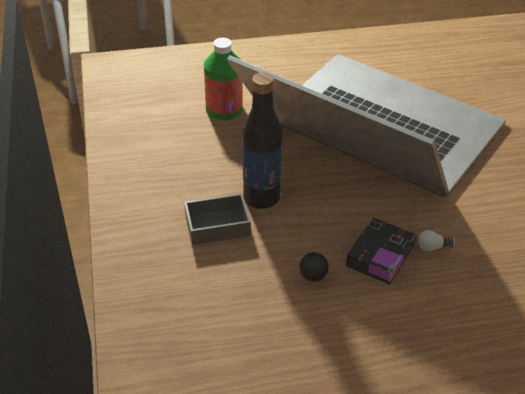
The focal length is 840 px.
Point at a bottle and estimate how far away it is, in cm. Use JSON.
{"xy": [262, 147], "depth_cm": 125.4}
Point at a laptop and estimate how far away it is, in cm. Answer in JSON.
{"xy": [379, 136], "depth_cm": 125.2}
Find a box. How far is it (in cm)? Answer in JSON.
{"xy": [381, 250], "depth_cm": 123.9}
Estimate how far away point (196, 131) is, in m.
1.481
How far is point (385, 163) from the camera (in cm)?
137.0
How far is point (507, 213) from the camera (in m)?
1.338
